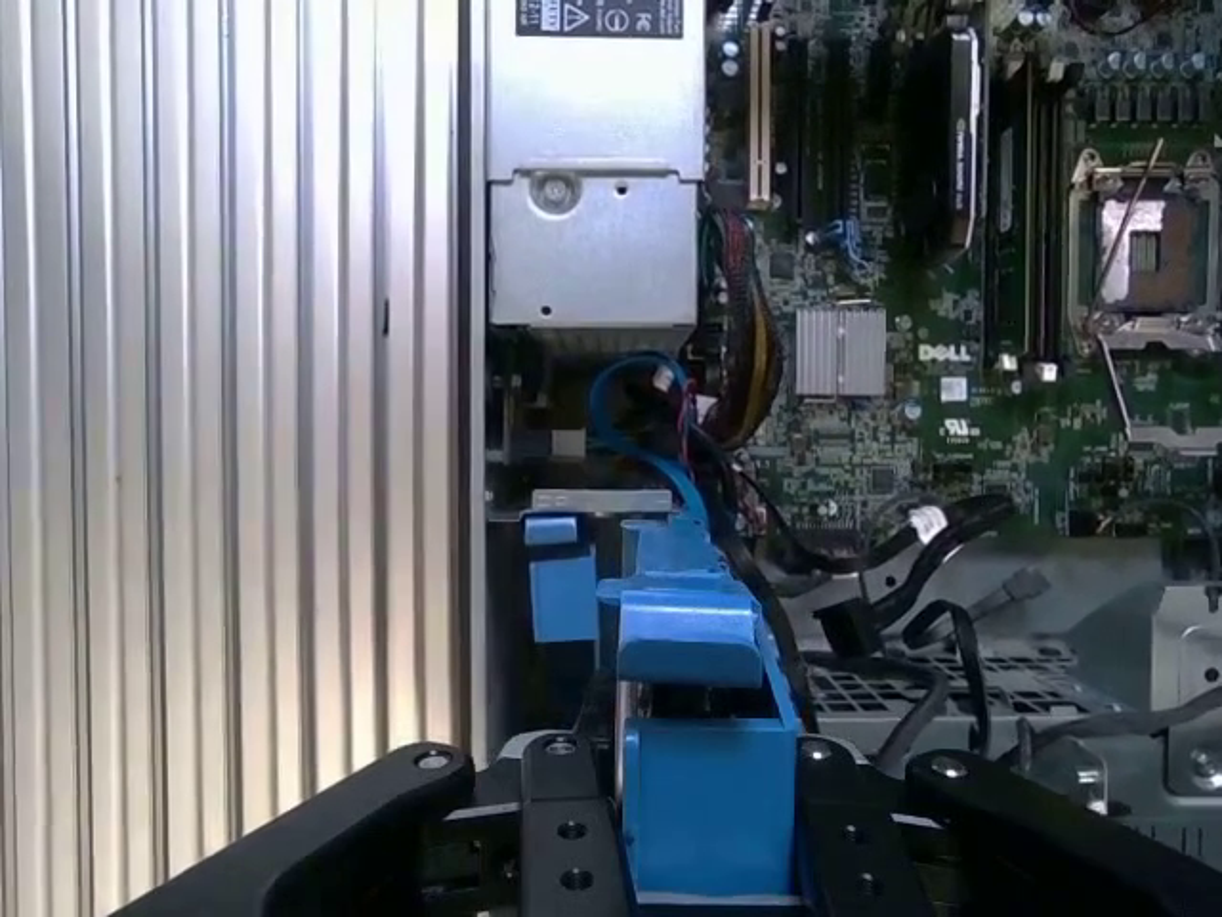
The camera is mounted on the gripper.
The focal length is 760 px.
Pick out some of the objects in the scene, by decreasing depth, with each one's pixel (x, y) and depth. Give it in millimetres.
1. green motherboard: [1074, 447]; 375 mm
2. black cable: [804, 560]; 372 mm
3. CPU socket: [1142, 262]; 371 mm
4. black cable: [980, 516]; 370 mm
5. blue cable: [846, 235]; 356 mm
6. black cable: [967, 639]; 309 mm
7. blue cable: [602, 428]; 303 mm
8. black cable: [728, 491]; 301 mm
9. black cable: [728, 237]; 295 mm
10. black cable: [741, 562]; 275 mm
11. black cable: [1158, 721]; 261 mm
12. silver power supply: [596, 107]; 224 mm

